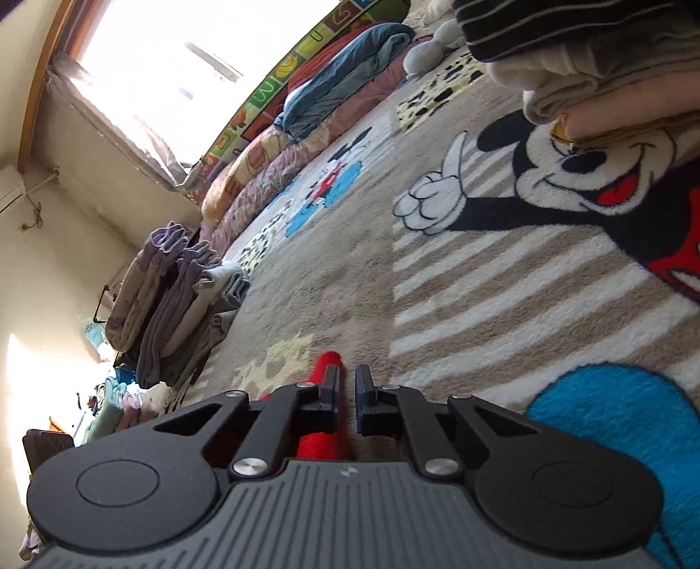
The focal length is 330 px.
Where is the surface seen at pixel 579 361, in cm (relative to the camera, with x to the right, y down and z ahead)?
(8.0, 2.2, 8.9)

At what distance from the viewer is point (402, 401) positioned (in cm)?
8.9

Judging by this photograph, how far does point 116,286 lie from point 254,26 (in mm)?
1784

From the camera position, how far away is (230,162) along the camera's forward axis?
5.125 feet

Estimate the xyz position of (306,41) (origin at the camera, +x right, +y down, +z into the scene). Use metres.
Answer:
(-0.175, -1.113, 1.108)

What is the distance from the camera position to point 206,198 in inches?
55.06

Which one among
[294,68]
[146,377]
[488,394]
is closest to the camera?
[488,394]

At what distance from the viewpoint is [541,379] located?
0.097m

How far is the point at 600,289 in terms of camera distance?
0.312ft

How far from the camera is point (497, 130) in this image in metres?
0.218

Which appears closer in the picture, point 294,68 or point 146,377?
point 146,377

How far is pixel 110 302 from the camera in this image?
1707 millimetres

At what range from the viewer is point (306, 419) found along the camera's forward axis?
93mm

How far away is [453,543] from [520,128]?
0.828 ft

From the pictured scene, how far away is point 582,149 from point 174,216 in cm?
218.8

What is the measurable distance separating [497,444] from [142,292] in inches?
22.52

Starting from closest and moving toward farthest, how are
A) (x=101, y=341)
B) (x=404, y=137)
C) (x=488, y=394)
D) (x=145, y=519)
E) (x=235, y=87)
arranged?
(x=145, y=519) < (x=488, y=394) < (x=404, y=137) < (x=235, y=87) < (x=101, y=341)

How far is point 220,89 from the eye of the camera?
1360 millimetres

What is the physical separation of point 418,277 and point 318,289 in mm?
124

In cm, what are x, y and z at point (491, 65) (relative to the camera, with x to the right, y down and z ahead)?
(7.7, -12.2, 12.8)

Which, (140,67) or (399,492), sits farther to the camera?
(140,67)

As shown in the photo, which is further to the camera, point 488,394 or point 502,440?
point 488,394

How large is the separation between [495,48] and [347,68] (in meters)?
0.968
